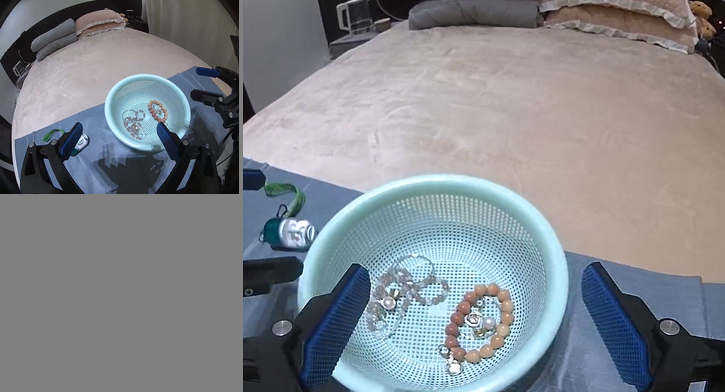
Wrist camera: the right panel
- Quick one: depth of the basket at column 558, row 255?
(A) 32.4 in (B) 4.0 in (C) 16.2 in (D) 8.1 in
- D
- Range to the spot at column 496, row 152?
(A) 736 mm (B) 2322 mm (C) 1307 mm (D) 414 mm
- D
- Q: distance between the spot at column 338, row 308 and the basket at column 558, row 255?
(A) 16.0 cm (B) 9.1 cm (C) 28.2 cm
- A
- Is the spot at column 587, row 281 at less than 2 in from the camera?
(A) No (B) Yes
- A
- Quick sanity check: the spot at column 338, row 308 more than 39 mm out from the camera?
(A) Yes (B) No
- A
